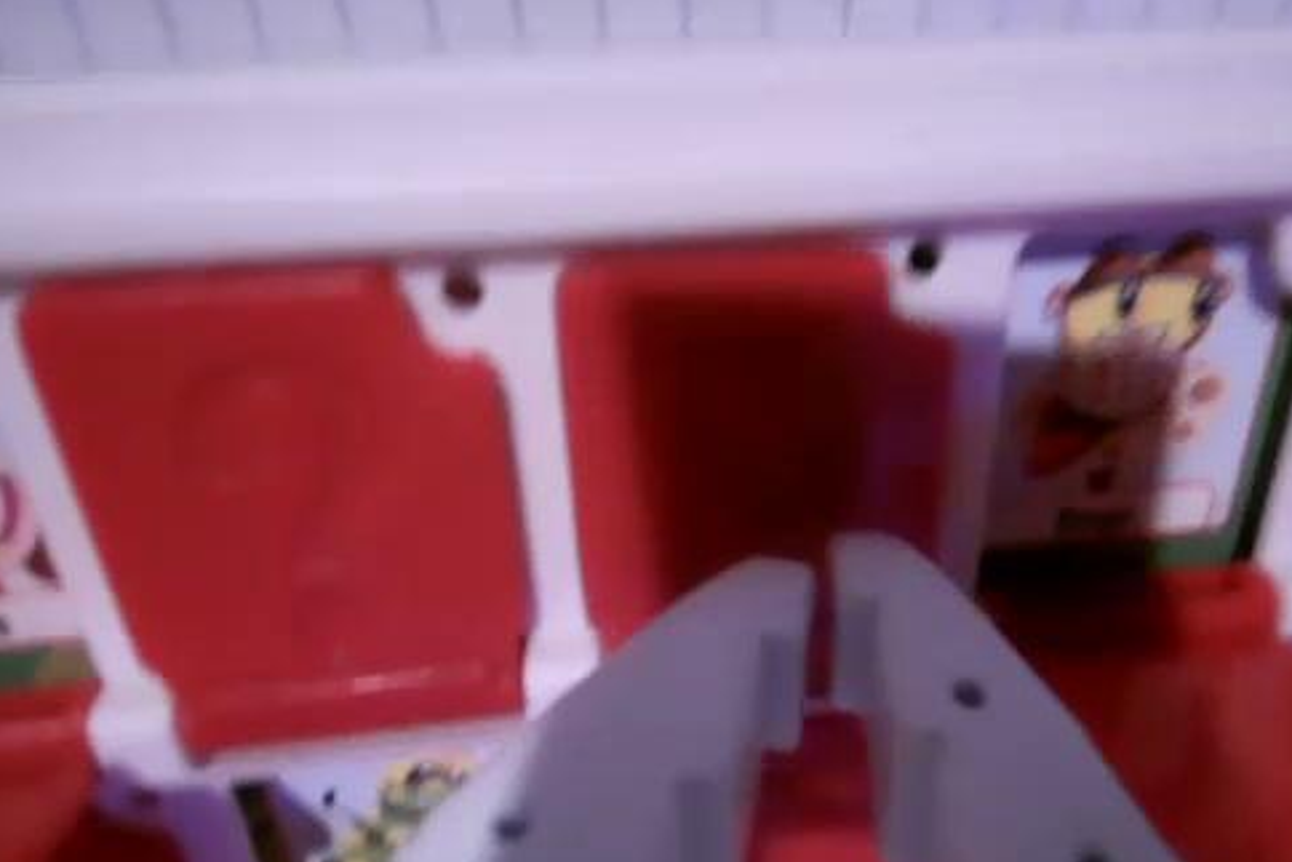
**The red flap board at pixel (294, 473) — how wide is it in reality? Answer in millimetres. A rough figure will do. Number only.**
28

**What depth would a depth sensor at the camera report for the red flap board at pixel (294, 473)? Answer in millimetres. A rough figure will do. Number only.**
62

